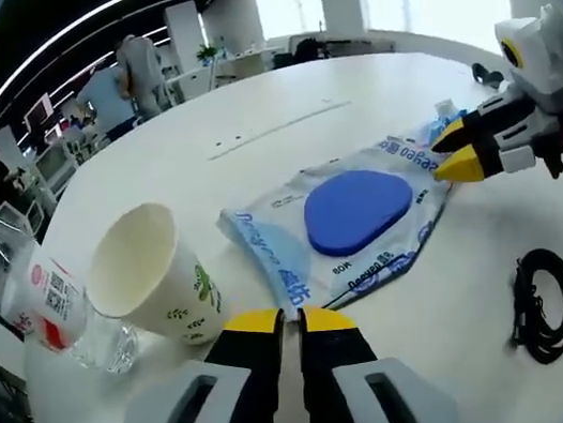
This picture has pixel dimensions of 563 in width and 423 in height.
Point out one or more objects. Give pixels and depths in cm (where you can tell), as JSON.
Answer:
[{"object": "coiled black cable", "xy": [539, 302]}, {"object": "paper cup", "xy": [149, 275], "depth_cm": 12.7}, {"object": "clear bottle", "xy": [52, 307]}, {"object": "clear plastic bag", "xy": [272, 229]}, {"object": "white table", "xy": [240, 109], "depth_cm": 47.8}]

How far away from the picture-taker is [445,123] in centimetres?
19.5

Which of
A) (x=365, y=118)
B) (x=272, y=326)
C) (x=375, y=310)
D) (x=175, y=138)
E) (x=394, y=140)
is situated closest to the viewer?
(x=272, y=326)

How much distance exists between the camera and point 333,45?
80.79 inches

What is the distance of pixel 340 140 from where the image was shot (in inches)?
11.39

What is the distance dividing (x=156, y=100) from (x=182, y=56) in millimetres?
3182

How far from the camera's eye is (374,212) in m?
0.17

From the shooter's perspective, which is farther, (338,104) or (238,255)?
(338,104)

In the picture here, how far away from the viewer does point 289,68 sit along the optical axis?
845mm

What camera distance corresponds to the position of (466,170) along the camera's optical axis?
0.14m

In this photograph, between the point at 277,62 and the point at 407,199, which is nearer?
the point at 407,199

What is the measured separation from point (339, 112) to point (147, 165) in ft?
1.22

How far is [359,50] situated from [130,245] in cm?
259.1

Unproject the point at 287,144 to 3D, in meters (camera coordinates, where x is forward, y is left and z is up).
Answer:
(0.309, -0.008, 0.094)

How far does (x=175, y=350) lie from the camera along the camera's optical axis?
0.13 m

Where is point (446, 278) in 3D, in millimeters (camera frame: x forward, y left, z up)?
(130, -122, -50)

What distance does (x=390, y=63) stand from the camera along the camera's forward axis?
2.438ft

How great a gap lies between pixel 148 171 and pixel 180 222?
0.19 meters
